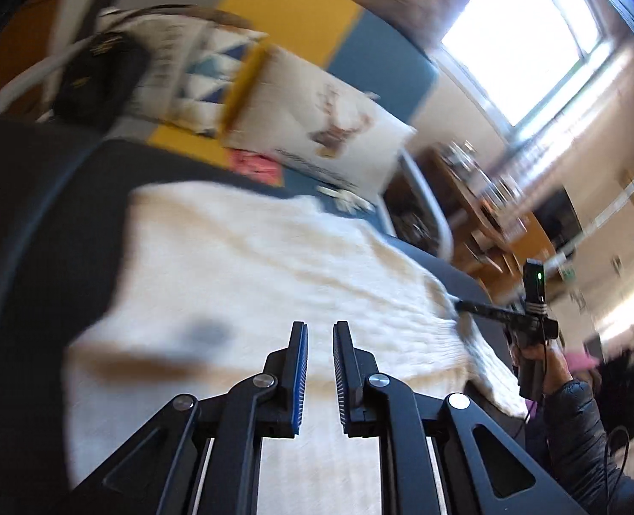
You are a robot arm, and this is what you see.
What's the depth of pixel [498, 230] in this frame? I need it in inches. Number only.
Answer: 40.7
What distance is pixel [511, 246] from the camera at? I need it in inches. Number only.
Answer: 40.7
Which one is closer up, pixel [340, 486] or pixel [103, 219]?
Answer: pixel [340, 486]
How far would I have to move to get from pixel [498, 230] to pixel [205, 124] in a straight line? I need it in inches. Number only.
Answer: 49.4
